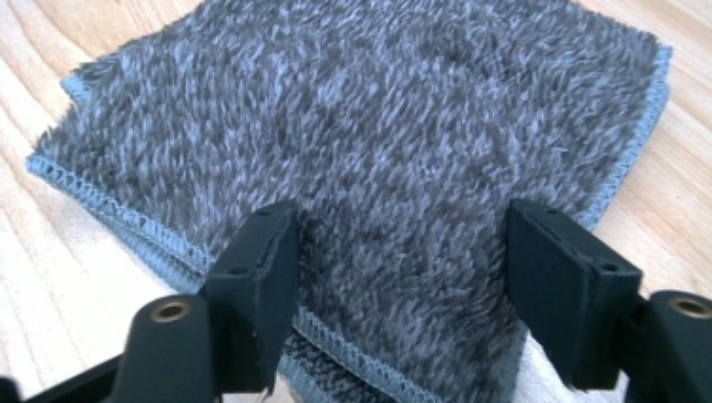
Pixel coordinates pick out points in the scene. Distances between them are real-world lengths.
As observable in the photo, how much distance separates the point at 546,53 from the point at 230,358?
0.415 feet

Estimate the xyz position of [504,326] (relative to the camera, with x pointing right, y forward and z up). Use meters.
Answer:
(0.032, 0.088, -0.027)

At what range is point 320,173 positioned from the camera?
10.4 centimetres

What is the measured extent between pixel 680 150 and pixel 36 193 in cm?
20.5

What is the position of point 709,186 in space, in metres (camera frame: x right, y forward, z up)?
(0.113, 0.127, 0.005)

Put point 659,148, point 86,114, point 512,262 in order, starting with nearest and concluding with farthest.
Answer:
1. point 512,262
2. point 86,114
3. point 659,148

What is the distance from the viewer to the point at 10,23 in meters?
0.163

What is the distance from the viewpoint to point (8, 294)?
11.0cm

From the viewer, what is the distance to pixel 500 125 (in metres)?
0.113

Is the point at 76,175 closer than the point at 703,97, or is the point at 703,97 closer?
the point at 76,175

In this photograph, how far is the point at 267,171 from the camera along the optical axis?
0.104m

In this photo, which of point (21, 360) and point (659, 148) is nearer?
point (21, 360)

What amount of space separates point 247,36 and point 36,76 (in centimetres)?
8.3

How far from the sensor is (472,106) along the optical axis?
117 millimetres

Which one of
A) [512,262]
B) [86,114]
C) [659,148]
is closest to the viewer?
[512,262]

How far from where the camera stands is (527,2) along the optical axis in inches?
5.91

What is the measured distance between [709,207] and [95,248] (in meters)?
0.183

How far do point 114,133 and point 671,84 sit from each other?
186 millimetres

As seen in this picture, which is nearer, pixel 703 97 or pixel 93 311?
pixel 93 311

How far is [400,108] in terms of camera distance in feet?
0.380

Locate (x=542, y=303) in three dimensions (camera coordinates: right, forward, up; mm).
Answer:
(35, 77, -19)

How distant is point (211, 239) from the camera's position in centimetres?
9.7

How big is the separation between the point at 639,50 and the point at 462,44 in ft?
0.191
